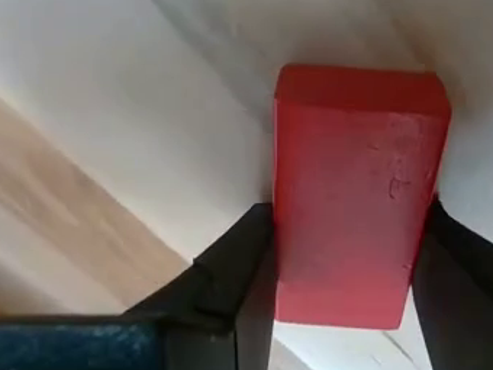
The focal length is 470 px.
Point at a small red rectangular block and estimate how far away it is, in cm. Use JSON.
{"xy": [360, 118], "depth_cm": 7.3}
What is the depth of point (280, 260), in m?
0.091
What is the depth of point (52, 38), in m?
0.086
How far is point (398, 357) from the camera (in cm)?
13.3
